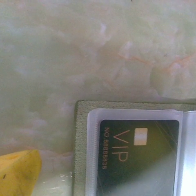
teleop check: sideways distance from claw to the sleeved black card at (150, 157) in meters? 0.021 m right
How far away from the viewer does the sleeved black card at (150, 157) sit in meters? 0.106 m
